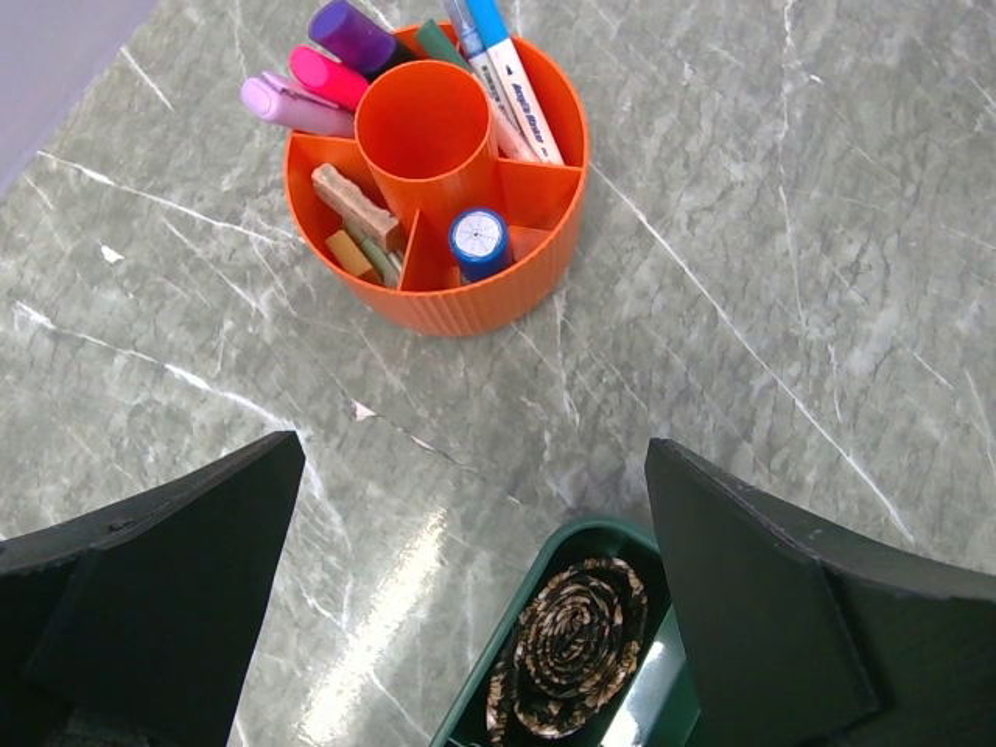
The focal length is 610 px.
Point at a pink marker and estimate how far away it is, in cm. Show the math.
Location: (271, 94)
Edge pixels: (291, 127), (304, 89)
Span in pixels = √((304 − 291)² + (127 − 89)²) = 40 px
Actual span ≈ 1.8 cm
Distance = focal length × actual span / span in pixels = 610 × 1.8 / 40 = 27.4 cm
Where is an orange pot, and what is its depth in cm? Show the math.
Location: (424, 159)
Edge pixels: (334, 271), (582, 111)
Span in pixels = √((582 − 334)² + (271 − 111)²) = 295 px
Actual span ≈ 15.1 cm
Distance = focal length × actual span / span in pixels = 610 × 15.1 / 295 = 31.2 cm
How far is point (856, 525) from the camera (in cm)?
34.6
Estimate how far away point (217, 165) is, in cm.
40.1
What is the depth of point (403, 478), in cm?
35.8
